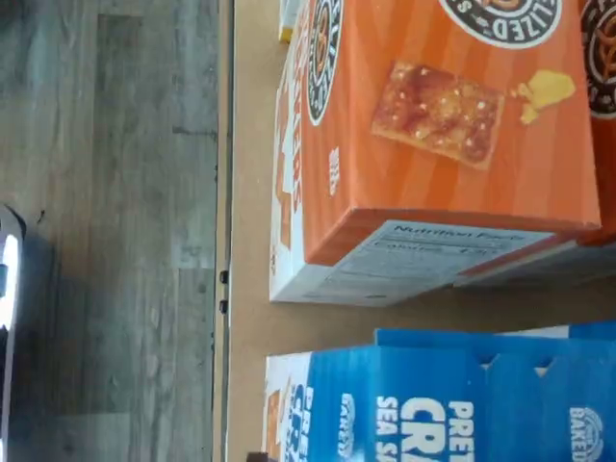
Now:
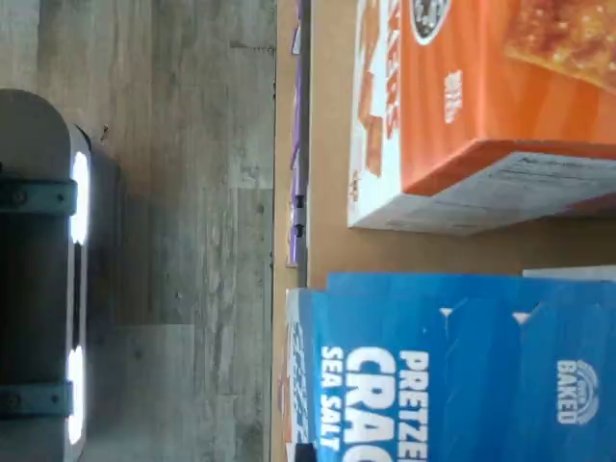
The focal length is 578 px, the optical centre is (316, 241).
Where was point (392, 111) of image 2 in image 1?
[297, 186]
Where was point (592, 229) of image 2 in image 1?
[504, 299]
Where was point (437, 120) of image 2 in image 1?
[325, 193]
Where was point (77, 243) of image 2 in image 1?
[3, 329]
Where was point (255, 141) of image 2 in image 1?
[197, 222]
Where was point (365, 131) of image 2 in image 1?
[280, 206]
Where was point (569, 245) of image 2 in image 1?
[484, 315]
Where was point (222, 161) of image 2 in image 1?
[163, 242]
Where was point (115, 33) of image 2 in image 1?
[56, 118]
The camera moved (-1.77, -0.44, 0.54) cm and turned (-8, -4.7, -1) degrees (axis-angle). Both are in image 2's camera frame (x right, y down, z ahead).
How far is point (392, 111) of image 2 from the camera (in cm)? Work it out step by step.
Match in image 1: (297, 186)
Lens distortion: small
With the camera's turn undone = (297, 186) rotated by (8, 4.7, 1) degrees = (346, 103)
Disparity in x = 346 - 392 = -46 px
Pixels from centre = 346 - 316 = 30 px
Depth = (focal length * move right - pixels from centre * move ahead) / disparity = (578 * (-1.77) - 30 * 0.54) / (-46) = (-1023.06 - 16.2) / (-46) = -1039.26 / (-46) = 22.6 cm
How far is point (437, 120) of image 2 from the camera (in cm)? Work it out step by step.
Match in image 1: (325, 193)
Lens distortion: small
With the camera's turn undone = (325, 193) rotated by (8, 4.7, 1) degrees = (375, 110)
Disparity in x = 375 - 437 = -62 px
Pixels from centre = 375 - 316 = 59 px
Depth = (focal length * move right - pixels from centre * move ahead) / disparity = (578 * (-1.77) - 59 * 0.54) / (-62) = (-1023.06 - 31.86) / (-62) = -1054.92 / (-62) = 17.0 cm
